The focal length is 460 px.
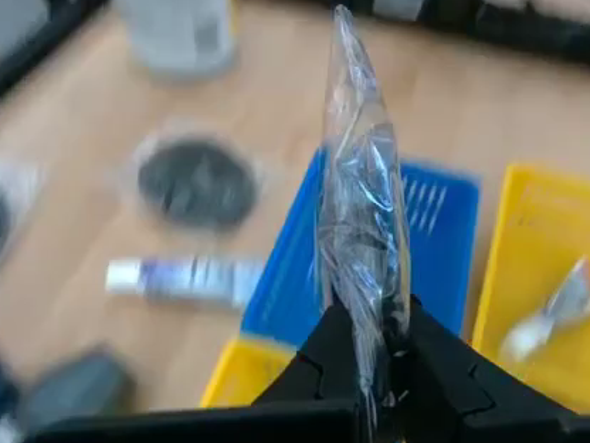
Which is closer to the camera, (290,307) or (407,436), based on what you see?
(407,436)

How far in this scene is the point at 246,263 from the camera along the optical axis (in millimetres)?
327

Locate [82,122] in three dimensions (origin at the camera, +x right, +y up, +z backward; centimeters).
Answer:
(-18.2, 8.5, -41.5)

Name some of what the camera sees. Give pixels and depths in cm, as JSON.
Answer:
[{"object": "white tube", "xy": [183, 277], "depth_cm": 30.5}]

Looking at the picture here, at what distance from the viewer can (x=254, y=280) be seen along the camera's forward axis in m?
0.317

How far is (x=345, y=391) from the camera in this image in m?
0.063

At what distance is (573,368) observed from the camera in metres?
0.279

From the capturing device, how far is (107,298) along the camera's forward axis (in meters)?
0.317

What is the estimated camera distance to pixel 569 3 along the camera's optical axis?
52.8 cm

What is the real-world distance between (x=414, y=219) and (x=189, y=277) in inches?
6.47

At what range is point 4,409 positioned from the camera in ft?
0.829

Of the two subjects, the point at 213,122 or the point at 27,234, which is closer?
the point at 27,234

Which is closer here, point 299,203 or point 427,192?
point 299,203

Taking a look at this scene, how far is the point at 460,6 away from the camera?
18.50 inches

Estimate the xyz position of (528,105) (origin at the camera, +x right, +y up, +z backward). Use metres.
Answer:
(0.226, 0.112, -0.429)

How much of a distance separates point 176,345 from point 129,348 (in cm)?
2.9

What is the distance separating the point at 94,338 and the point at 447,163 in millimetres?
299

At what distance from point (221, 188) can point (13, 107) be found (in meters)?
0.215
